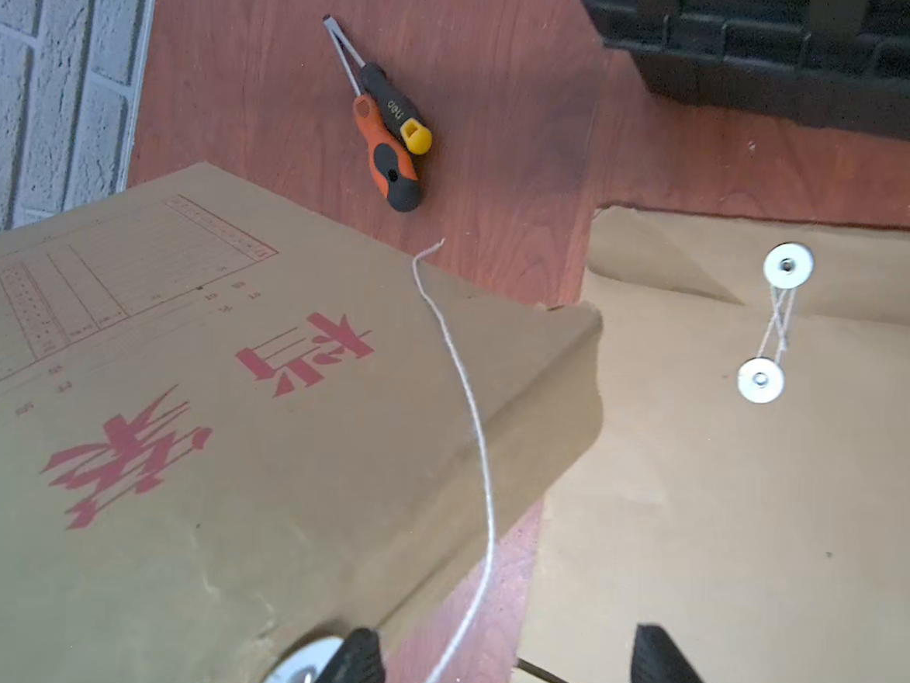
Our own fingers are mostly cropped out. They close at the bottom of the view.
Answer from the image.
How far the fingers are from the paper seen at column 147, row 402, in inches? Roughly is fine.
About 5 in
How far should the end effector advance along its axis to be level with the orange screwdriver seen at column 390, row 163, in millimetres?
About 340 mm
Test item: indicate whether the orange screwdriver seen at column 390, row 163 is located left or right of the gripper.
Left
